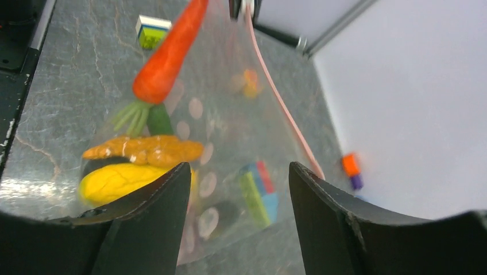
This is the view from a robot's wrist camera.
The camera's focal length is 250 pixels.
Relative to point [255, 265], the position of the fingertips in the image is higher.
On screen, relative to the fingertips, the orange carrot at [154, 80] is higher.
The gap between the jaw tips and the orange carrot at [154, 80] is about 7.1 inches.
